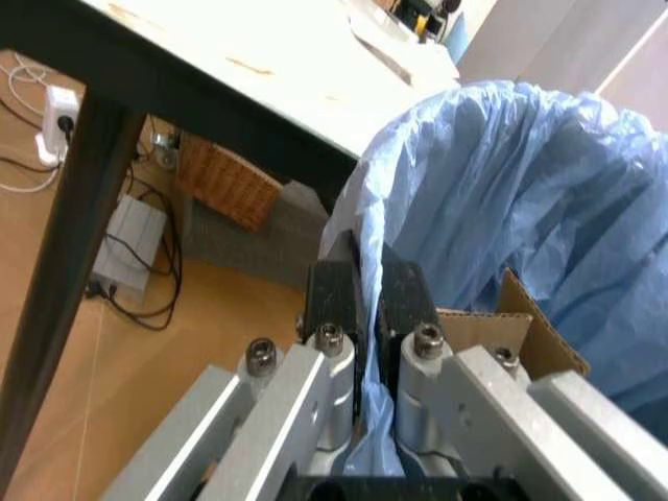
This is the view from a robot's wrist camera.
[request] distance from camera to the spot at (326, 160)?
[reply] ~27.9 cm
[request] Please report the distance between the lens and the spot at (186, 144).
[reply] ~101.9 cm
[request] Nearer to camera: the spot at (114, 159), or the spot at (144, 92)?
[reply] the spot at (144, 92)
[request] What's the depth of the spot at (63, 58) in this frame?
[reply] ~19.8 cm
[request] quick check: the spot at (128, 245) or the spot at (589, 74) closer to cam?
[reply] the spot at (128, 245)
